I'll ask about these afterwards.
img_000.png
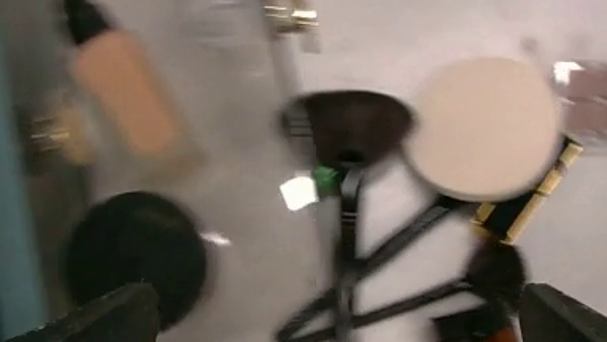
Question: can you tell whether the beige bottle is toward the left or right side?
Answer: left

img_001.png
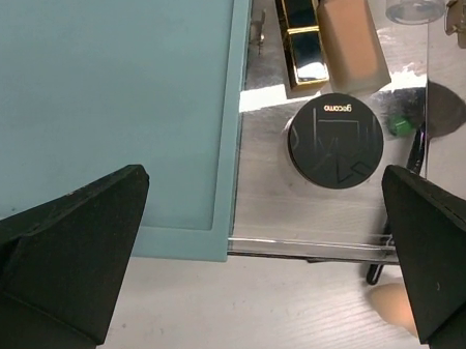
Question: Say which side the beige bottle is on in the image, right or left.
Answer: right

